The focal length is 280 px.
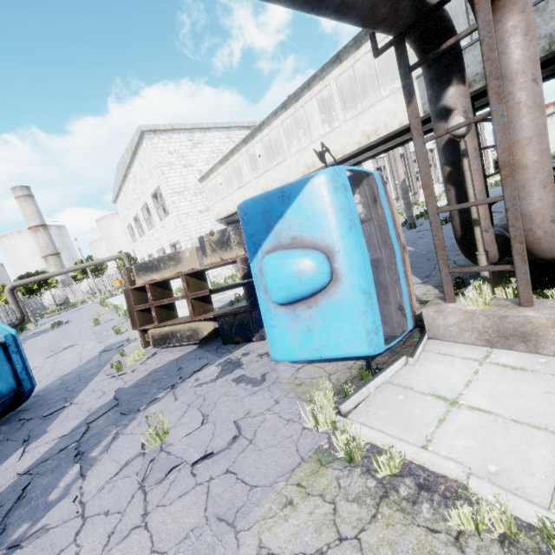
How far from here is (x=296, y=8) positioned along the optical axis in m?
2.95

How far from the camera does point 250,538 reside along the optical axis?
104 inches

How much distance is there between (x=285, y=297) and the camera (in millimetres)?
4078

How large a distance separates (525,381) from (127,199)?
31738mm

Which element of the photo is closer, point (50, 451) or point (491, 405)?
point (491, 405)

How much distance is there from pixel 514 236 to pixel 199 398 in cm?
580

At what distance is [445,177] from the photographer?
4.97 m

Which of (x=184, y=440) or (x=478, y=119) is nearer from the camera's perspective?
(x=478, y=119)

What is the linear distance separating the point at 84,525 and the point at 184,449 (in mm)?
1291

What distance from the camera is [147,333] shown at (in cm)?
939

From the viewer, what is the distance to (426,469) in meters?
2.76

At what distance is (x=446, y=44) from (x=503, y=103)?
1.10 metres

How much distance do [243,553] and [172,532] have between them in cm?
92

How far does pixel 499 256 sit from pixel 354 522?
5.15 metres

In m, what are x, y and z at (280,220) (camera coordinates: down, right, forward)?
(-0.87, 0.05, 4.24)

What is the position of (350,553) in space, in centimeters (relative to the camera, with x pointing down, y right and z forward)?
(227, 60, 228)

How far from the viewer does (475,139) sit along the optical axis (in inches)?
183

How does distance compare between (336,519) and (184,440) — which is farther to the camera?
(184,440)

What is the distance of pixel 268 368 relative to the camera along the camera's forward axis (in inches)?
225

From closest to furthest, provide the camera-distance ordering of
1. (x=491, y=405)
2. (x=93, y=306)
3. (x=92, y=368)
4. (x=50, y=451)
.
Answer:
(x=491, y=405)
(x=50, y=451)
(x=92, y=368)
(x=93, y=306)

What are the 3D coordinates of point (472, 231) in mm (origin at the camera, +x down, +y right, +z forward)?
(-806, 3448, 4914)

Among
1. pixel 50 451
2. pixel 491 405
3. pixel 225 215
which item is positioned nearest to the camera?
pixel 491 405

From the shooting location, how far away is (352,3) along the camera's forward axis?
3127mm
